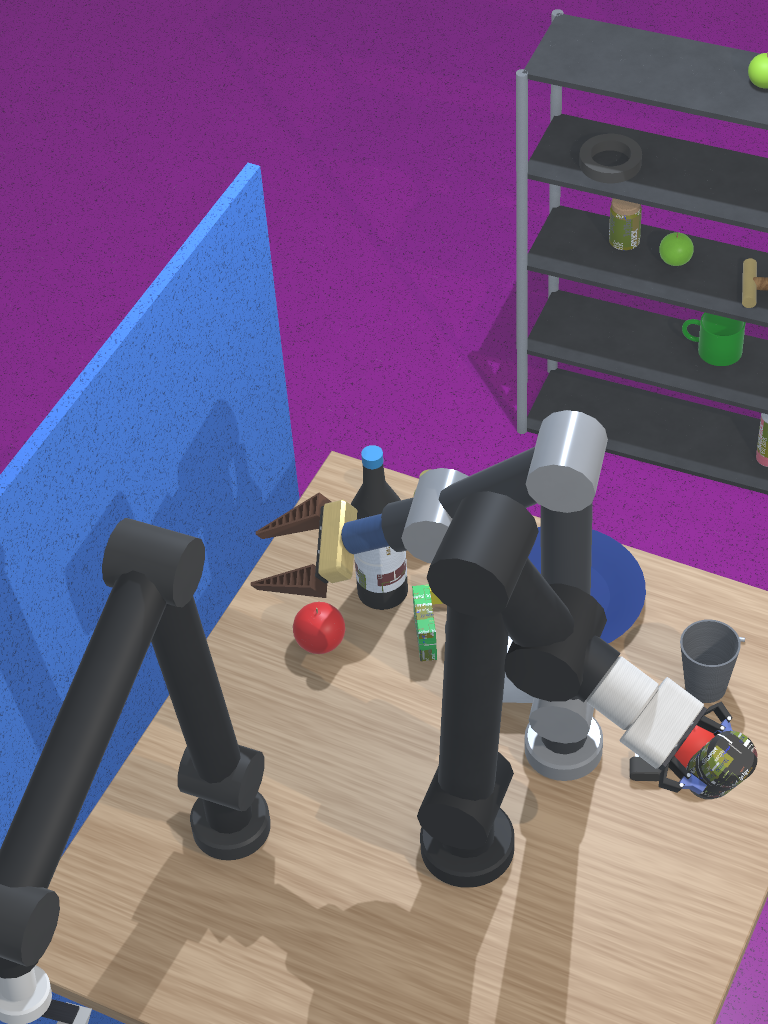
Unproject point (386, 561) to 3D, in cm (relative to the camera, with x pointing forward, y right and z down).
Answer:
(307.1, 0.4, 7.2)

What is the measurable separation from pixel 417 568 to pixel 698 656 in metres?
0.452

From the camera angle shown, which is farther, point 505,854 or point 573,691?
point 505,854

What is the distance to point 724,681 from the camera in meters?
2.972

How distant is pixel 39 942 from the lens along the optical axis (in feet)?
7.373

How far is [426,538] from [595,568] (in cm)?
61.0

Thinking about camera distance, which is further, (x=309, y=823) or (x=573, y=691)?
(x=309, y=823)

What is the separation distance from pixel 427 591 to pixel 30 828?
0.962m

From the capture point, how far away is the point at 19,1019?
7.639 ft

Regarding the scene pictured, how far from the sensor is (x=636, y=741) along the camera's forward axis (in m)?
2.501

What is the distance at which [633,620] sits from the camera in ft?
10.125

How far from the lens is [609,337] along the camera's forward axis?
14.143ft

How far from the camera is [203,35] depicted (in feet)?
17.919

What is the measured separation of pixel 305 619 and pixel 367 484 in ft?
0.748

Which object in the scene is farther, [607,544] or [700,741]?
[607,544]

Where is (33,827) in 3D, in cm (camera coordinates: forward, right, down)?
(225.8, -37.3, 33.6)

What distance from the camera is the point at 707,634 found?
9.832ft

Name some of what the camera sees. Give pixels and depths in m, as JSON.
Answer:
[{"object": "bottle", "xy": [381, 564], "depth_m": 3.074}, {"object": "plug", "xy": [642, 770], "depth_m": 2.915}]
